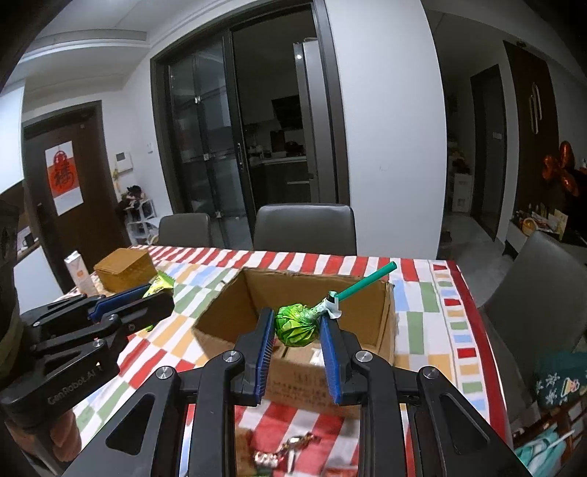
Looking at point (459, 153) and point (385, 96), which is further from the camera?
point (459, 153)

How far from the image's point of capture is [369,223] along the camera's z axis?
136.8 cm

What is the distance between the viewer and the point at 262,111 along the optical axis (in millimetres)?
3170

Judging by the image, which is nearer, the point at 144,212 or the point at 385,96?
the point at 385,96

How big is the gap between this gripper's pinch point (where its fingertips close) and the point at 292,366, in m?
0.103

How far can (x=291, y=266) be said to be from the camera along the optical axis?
64.3cm

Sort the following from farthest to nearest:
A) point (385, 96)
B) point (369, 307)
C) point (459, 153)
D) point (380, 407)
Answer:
point (459, 153) → point (385, 96) → point (369, 307) → point (380, 407)

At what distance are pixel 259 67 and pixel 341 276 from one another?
12.890ft

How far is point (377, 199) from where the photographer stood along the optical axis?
4.189 ft

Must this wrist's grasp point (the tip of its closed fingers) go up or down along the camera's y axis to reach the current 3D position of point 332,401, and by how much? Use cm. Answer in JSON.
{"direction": "down", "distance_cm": 14.2}

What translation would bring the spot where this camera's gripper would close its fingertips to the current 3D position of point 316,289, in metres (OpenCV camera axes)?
(0.028, 0.018, 0.204)

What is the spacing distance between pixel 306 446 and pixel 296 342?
9.64 inches

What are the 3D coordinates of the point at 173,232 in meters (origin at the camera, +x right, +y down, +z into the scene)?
(-0.572, -0.094, 0.935)

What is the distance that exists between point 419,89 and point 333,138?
0.614 meters

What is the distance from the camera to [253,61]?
8.775 feet

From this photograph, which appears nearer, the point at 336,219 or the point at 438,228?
the point at 336,219

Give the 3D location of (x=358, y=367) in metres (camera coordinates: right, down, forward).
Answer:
(0.022, 0.042, 0.073)

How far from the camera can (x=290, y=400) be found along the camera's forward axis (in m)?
0.260

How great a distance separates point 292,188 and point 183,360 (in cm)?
337.6

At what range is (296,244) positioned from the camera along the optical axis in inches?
31.71

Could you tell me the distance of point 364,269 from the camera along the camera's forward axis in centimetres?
58.6

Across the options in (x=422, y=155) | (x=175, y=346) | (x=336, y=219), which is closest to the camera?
(x=175, y=346)

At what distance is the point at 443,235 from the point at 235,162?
1871mm

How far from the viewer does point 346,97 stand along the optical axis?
1033 millimetres

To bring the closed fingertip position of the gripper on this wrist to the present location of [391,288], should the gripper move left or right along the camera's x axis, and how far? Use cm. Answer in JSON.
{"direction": "right", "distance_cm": 12.3}

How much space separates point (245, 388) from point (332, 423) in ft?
0.918

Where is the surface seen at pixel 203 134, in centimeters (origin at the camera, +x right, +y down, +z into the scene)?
(-76.0, -95.4, 154.3)
